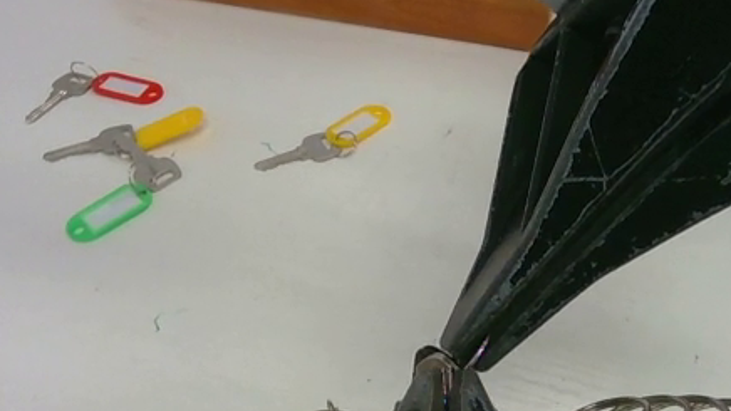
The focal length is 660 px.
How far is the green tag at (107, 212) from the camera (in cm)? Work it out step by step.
Physical size ≈ 4.7 cm
Endpoints: (69, 236), (146, 190)
Size in pixels = √((146 - 69)² + (236 - 190)²) = 90 px
Distance from the camera = focal length · physical size / size in pixels = 660 · 4.7 / 90 = 34.5 cm
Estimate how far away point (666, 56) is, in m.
0.104
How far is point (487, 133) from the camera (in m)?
0.419
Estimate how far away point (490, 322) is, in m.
0.146
